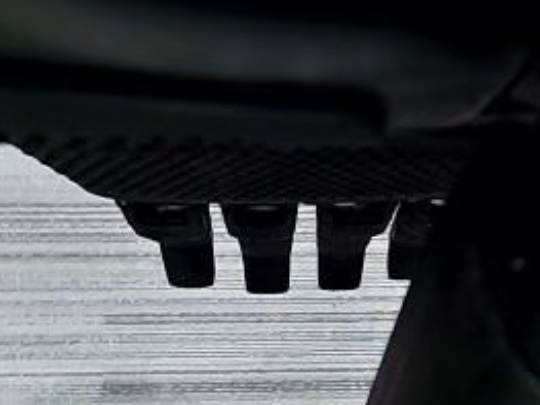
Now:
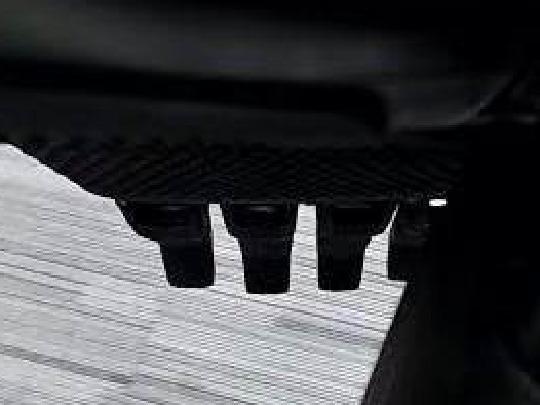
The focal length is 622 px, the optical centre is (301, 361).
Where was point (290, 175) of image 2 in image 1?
on the gripper
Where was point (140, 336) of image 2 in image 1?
out of view
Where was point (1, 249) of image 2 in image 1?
out of view
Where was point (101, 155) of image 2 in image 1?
on the gripper
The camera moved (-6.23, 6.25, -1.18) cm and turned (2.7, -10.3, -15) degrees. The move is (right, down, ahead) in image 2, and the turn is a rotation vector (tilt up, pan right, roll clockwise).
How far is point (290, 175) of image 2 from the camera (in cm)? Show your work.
Same point in image 1: it moves with the camera, so can't triangulate
Depth by eye ~ 7.2 cm
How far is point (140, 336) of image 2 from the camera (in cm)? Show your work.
Same point in image 1: out of view, so can't triangulate
Depth by eye ~ 65.0 cm
